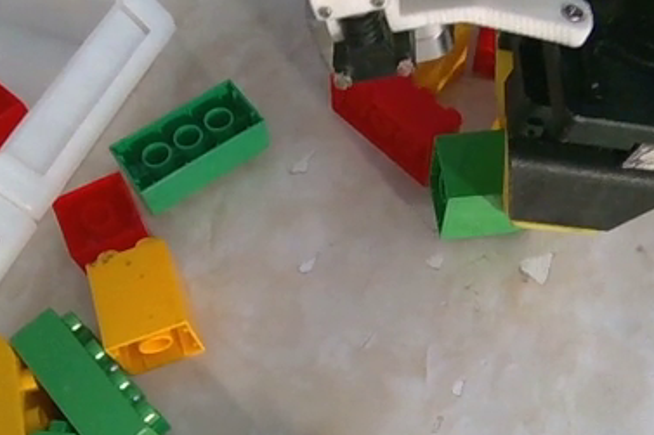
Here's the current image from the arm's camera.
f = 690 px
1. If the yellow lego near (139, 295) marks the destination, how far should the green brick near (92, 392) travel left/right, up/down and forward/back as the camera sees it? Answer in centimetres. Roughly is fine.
right by 1 centimetre / up by 3 centimetres / forward by 2 centimetres
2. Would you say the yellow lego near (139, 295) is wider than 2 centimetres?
yep
